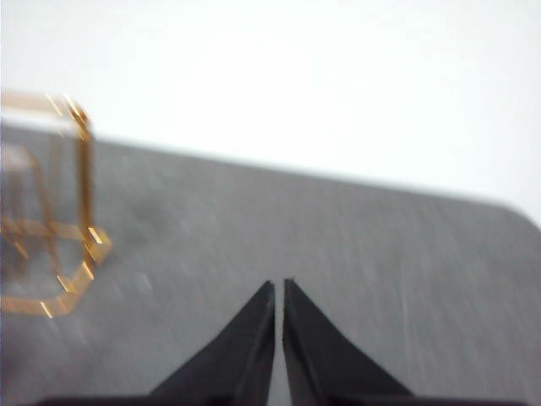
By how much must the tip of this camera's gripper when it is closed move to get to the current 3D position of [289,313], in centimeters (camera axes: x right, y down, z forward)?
(0.2, -0.1, -2.4)

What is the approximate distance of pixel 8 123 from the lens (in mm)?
717

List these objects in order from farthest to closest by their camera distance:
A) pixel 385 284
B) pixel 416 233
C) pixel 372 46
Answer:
pixel 372 46
pixel 416 233
pixel 385 284

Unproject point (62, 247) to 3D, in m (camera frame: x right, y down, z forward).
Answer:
(-0.237, 0.051, 0.425)

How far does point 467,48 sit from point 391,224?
11.95 inches

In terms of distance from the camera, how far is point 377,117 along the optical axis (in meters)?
0.67

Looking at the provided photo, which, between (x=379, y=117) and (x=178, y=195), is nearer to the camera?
(x=178, y=195)

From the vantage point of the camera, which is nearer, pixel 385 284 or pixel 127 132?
pixel 385 284

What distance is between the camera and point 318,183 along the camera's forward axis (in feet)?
2.40

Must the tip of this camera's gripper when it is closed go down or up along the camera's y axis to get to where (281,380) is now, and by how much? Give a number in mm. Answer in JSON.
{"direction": "down", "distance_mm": 110}

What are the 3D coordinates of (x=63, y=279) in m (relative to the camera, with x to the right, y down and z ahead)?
(-0.212, 0.077, 0.381)

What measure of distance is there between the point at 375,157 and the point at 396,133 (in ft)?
0.18

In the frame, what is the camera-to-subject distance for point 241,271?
0.43m

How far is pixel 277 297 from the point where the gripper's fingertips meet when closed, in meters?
0.27

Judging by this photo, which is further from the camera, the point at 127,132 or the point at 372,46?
the point at 127,132

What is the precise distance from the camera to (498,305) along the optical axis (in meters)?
0.43

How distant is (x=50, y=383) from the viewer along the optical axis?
281 millimetres

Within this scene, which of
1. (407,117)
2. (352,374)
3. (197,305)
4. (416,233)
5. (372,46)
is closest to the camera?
(352,374)

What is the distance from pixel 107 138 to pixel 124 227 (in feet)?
0.97

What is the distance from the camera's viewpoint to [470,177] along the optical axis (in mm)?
691

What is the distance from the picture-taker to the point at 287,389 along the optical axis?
0.972 ft

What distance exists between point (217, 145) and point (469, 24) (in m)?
0.45

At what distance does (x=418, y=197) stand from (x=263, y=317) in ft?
2.25

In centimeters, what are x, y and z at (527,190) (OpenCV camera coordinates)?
(45.2, -2.0, 69.2)

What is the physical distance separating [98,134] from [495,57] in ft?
2.28

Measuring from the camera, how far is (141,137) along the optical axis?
0.70 m

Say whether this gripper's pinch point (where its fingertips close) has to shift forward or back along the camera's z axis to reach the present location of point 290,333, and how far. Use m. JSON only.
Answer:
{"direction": "back", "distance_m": 0.022}
